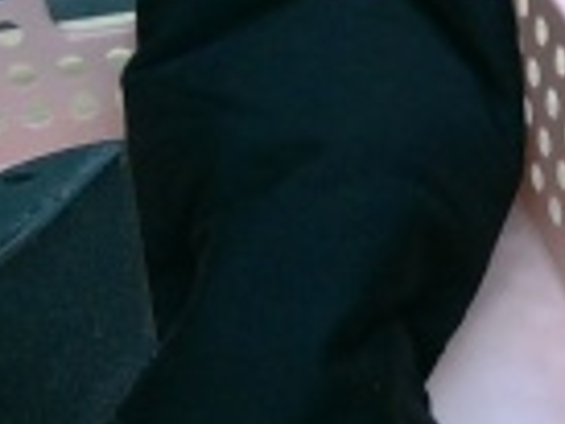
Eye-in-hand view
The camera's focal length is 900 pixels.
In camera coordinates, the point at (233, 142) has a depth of 23 centimeters.
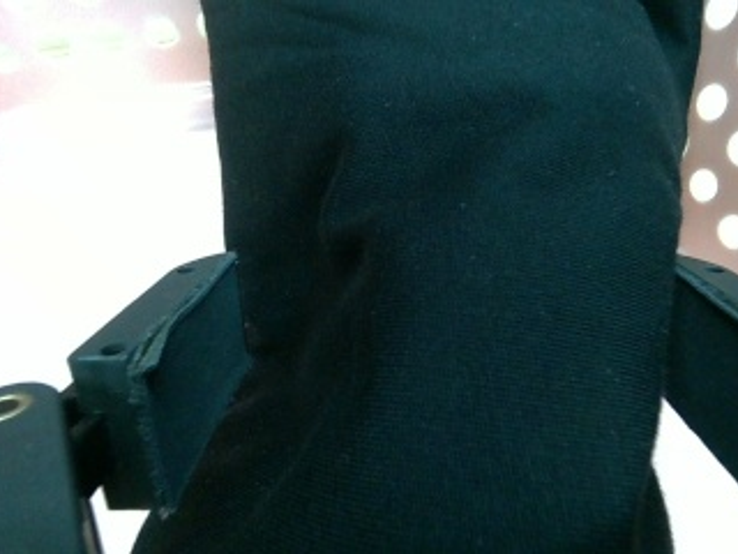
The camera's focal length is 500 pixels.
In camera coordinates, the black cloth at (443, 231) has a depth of 7 centimeters.
